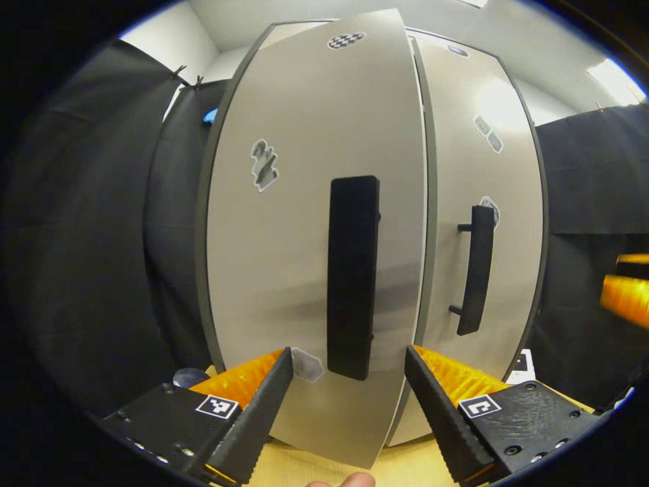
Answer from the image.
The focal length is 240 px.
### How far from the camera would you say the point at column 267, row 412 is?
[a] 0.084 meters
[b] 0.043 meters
a

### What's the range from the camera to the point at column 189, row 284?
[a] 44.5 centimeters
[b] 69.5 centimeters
b

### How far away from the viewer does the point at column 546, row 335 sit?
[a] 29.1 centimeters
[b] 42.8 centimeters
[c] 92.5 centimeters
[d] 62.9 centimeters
d

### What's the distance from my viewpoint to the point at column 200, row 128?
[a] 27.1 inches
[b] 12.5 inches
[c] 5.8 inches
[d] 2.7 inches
a

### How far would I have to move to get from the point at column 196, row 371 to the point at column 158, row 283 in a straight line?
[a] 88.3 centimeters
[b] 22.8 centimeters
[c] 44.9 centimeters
c

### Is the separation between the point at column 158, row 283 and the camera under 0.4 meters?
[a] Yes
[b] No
b

